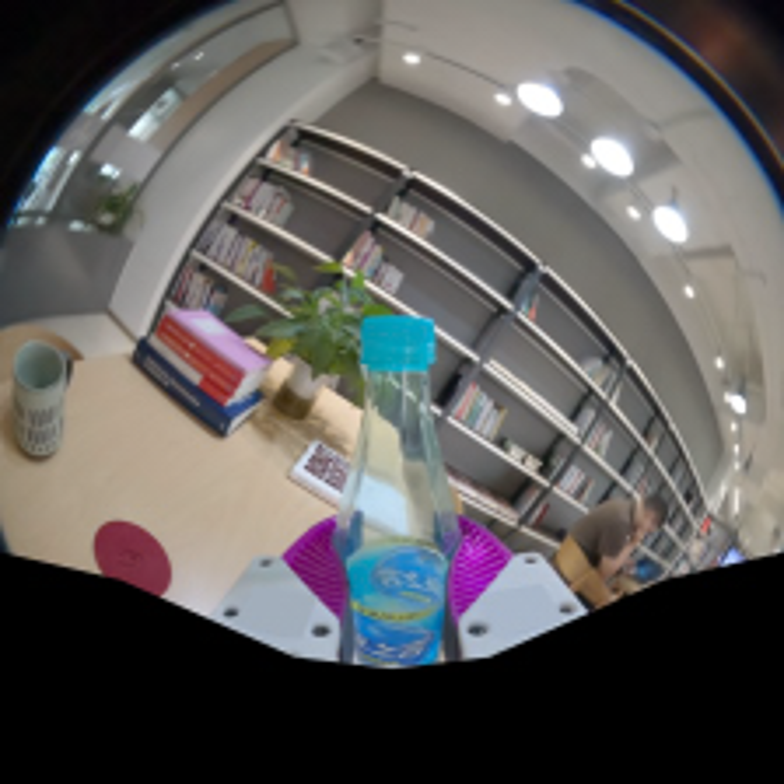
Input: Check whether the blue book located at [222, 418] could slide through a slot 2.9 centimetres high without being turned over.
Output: no
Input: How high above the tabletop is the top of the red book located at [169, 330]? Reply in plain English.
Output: It reaches 10.7 centimetres.
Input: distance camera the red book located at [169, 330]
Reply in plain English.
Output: About 41.7 centimetres.
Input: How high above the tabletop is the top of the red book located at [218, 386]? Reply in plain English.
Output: It reaches 8.6 centimetres.
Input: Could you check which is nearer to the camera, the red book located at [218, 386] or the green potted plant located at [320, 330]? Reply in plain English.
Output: The red book sits closer.
